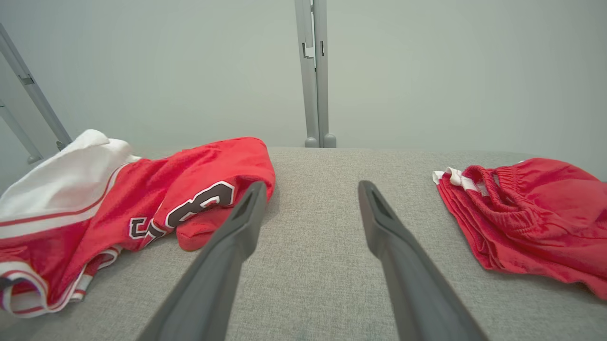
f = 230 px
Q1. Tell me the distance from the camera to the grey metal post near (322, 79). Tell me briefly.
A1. Estimated at 62.8 centimetres.

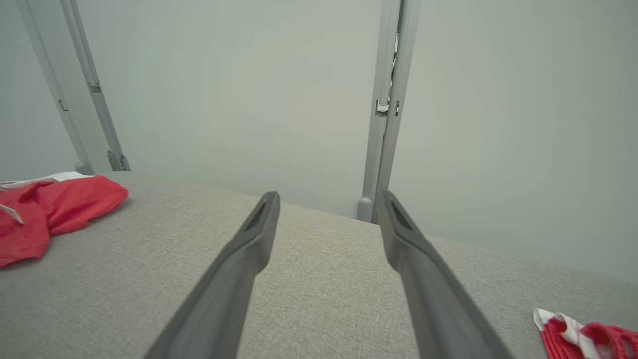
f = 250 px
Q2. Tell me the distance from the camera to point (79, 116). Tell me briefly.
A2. Estimated at 79.5 centimetres.

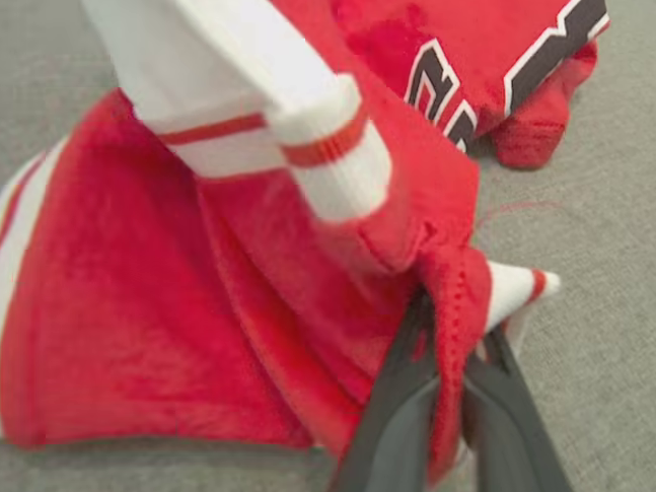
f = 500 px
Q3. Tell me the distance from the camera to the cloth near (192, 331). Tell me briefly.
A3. Estimated at 12.6 centimetres.

